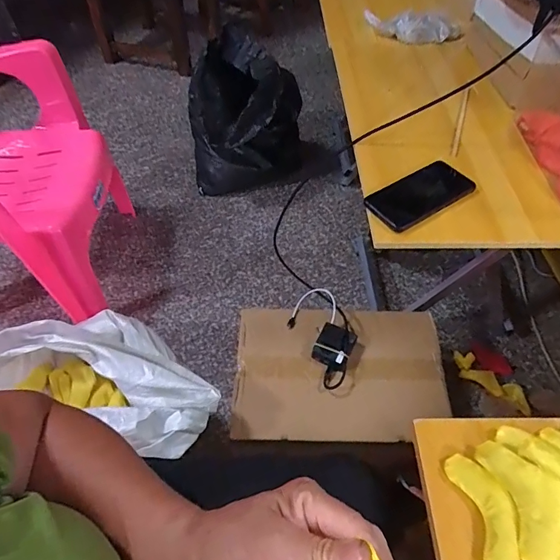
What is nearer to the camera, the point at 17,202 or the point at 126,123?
the point at 17,202

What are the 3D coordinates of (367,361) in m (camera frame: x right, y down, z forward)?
(0.178, 0.166, 0.842)

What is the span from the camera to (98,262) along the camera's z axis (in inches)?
49.21

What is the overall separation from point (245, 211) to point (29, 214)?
63.9cm

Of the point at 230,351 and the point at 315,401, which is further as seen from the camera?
the point at 230,351

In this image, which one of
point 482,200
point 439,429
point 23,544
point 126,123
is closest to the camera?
point 23,544

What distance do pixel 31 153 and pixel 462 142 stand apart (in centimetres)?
100.2

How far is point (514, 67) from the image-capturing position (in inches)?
27.98

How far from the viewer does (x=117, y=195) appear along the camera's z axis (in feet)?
4.27

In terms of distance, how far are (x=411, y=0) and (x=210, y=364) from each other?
1402 millimetres

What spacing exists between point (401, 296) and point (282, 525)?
1004 mm

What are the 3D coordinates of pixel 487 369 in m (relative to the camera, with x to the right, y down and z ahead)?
(0.508, 0.220, 1.012)

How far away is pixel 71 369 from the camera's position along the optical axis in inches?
31.95

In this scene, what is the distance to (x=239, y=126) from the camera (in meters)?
1.24

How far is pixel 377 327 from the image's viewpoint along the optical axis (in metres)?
0.89

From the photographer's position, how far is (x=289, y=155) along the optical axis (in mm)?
1409

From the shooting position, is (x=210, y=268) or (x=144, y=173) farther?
(x=144, y=173)

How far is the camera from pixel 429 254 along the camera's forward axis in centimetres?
123.5

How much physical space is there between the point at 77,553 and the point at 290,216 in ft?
3.89

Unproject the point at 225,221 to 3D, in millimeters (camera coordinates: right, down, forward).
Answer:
(-175, -189, 1334)

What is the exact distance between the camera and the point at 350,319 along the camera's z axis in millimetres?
894

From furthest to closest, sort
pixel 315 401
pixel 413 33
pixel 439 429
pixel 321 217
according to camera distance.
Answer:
pixel 321 217
pixel 413 33
pixel 315 401
pixel 439 429

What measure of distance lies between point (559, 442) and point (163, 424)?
52.5 centimetres
